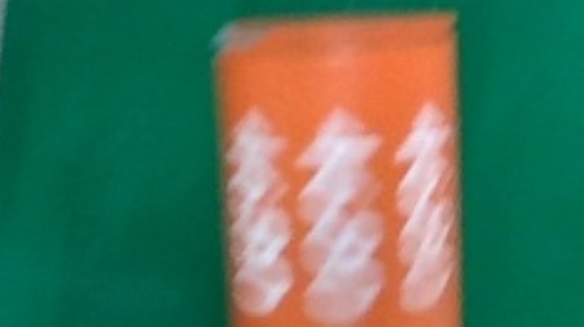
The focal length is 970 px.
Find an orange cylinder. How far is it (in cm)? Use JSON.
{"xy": [338, 106], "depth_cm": 16.7}
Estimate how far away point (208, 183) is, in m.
0.20
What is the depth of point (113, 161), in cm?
20.2
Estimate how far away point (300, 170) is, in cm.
17.2
